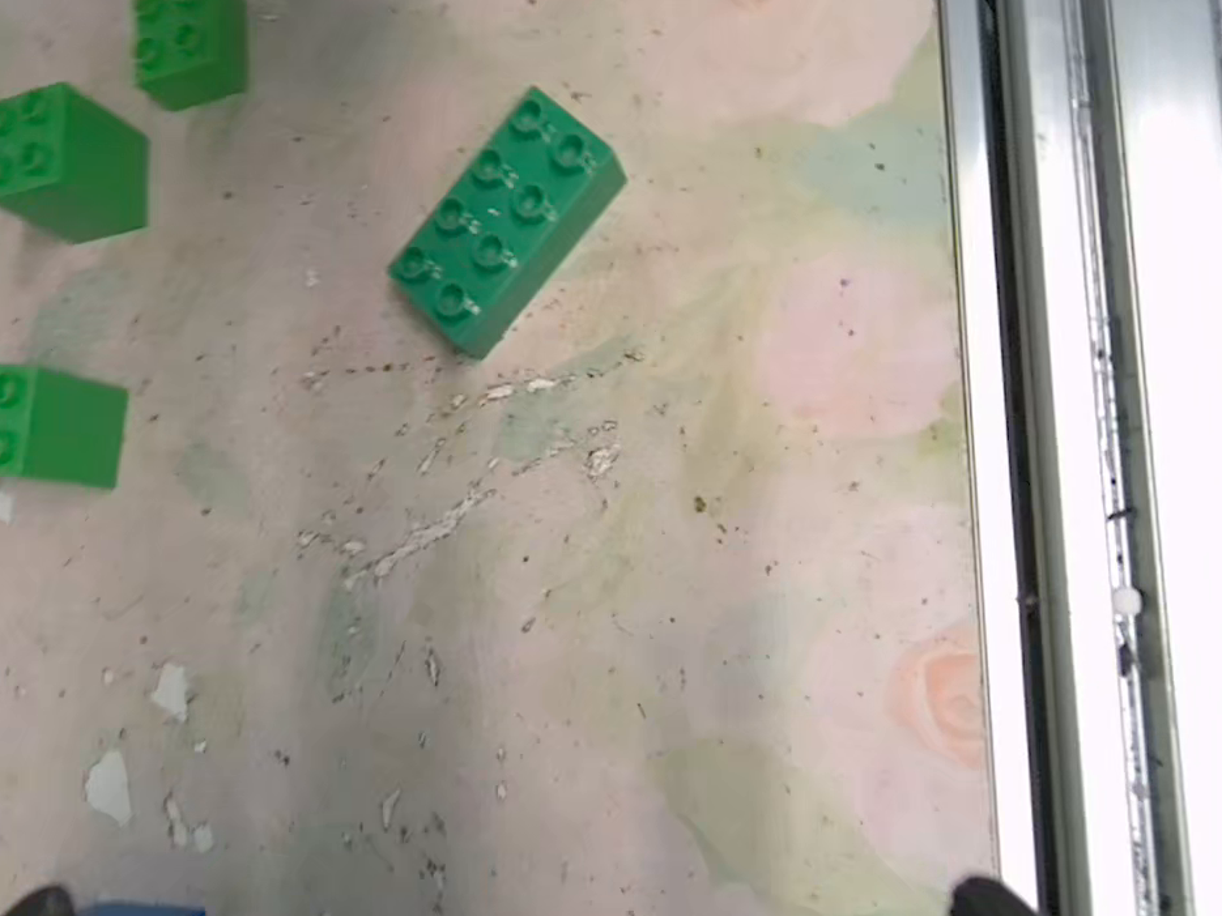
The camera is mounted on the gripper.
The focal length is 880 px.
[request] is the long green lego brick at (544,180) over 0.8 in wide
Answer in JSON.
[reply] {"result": true}
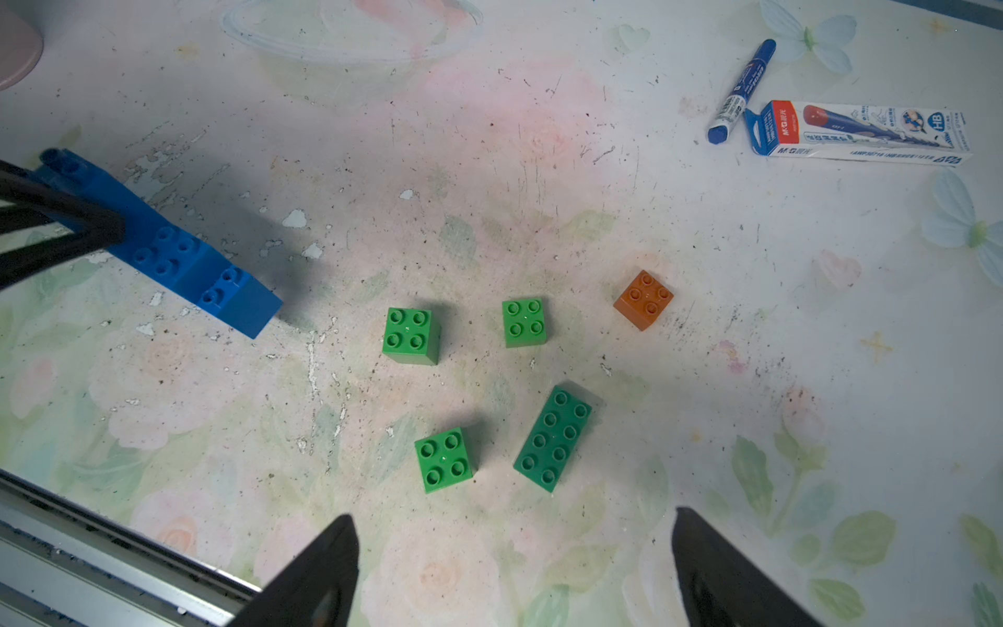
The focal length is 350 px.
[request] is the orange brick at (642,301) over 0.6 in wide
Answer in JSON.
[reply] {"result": true}
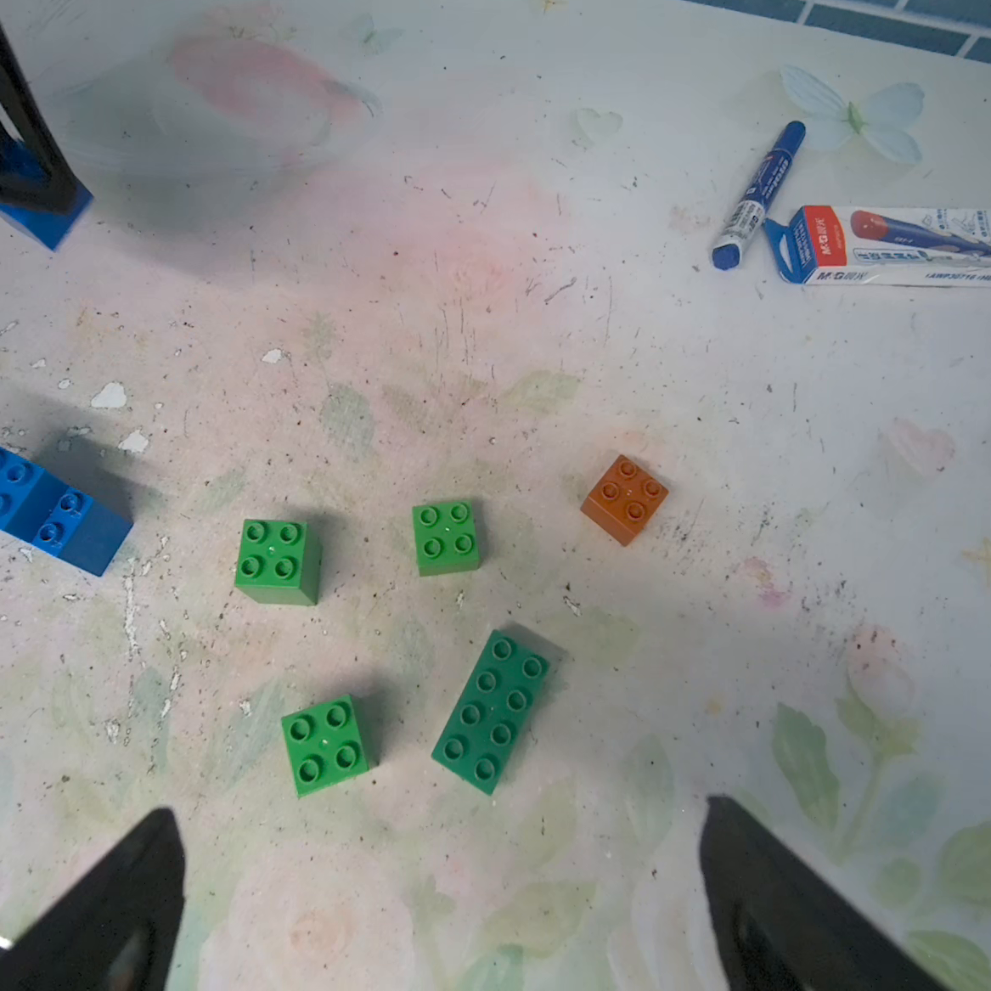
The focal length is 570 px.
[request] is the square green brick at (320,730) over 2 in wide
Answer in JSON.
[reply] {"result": false}
